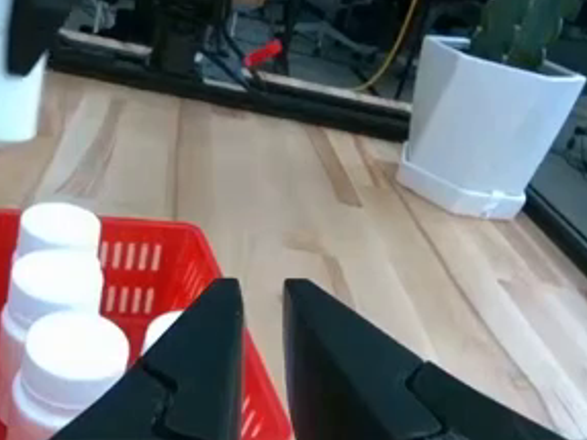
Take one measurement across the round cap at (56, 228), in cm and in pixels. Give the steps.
Actual size ≈ 3.5 cm
Edges: (22, 230), (99, 226)
Apparent size = √((99 - 22)² + (230 - 226)²) = 77 px
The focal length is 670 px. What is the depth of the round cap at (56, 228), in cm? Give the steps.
Depth = focal length · actual size / apparent size = 670 · 3.5 / 77 = 30.5 cm
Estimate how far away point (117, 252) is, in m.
0.350
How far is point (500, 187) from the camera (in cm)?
61.1
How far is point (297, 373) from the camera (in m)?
0.095
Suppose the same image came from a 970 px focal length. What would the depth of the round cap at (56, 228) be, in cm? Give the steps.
Depth = focal length · actual size / apparent size = 970 · 3.5 / 77 = 44.1 cm
